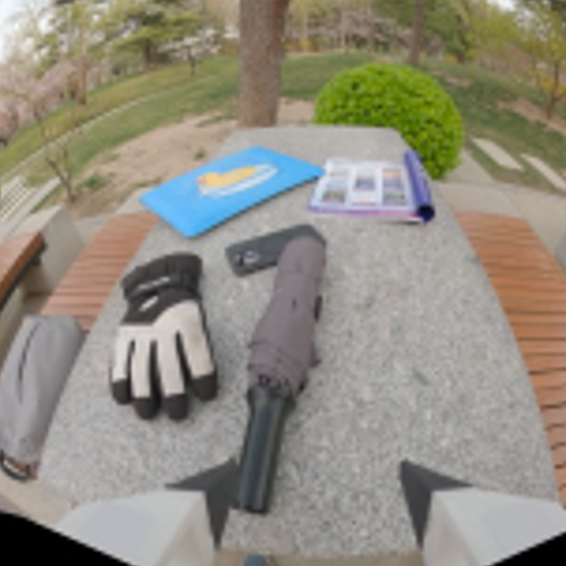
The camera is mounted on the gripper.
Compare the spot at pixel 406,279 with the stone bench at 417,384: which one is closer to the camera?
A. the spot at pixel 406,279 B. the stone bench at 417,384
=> B
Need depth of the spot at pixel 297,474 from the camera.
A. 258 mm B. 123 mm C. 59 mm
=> A
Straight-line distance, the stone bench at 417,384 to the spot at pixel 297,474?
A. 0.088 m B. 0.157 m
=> B
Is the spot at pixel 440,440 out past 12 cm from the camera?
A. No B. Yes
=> B
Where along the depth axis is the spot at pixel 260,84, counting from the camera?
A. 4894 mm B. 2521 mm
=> B
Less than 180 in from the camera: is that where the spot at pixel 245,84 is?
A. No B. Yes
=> B
